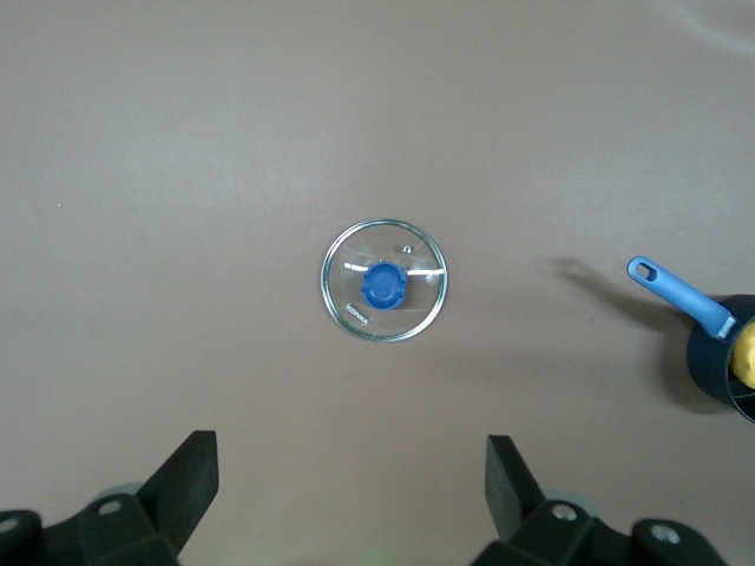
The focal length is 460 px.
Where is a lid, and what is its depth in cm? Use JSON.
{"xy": [383, 282], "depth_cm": 57.9}
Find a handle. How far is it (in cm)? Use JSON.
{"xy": [643, 270], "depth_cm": 57.3}
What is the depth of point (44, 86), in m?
0.604
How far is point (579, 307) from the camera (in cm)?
64.3
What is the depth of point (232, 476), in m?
0.675
